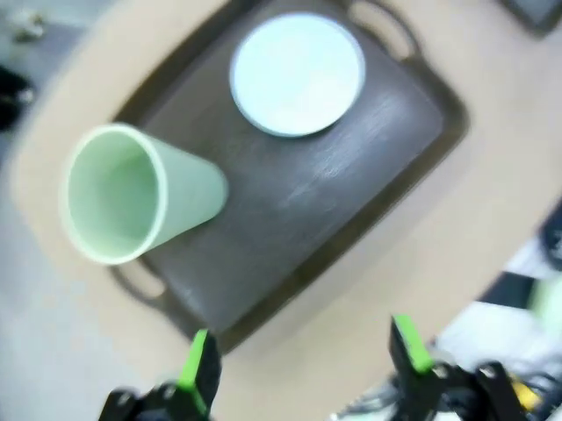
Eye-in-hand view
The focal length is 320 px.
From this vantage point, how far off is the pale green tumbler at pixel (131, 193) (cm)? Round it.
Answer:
The distance from the camera to the pale green tumbler at pixel (131, 193) is 26 cm.
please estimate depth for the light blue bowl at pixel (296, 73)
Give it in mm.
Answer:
Along the camera's viewing axis, the light blue bowl at pixel (296, 73) is 261 mm out.
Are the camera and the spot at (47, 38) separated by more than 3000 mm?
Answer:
No.
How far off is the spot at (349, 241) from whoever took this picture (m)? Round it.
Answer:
The z-distance from the camera to the spot at (349, 241) is 0.30 m.
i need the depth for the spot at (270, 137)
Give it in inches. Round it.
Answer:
In this image, the depth of the spot at (270, 137) is roughly 13 in.
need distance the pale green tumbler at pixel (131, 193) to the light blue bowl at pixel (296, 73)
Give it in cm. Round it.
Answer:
The direct distance between the pale green tumbler at pixel (131, 193) and the light blue bowl at pixel (296, 73) works out to 18 cm.
